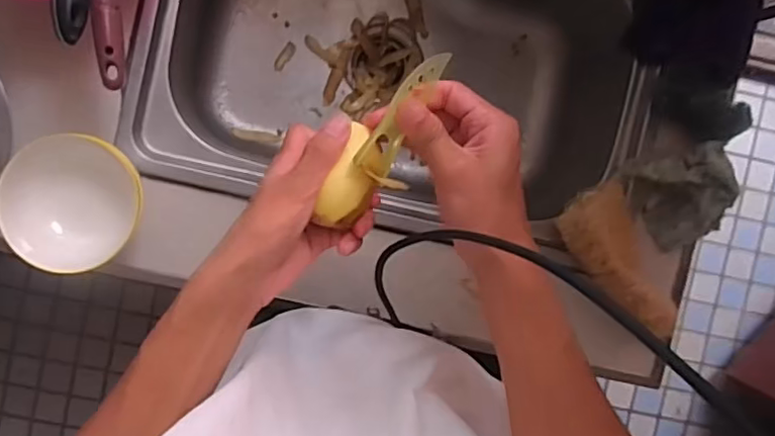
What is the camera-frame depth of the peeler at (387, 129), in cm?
42.1
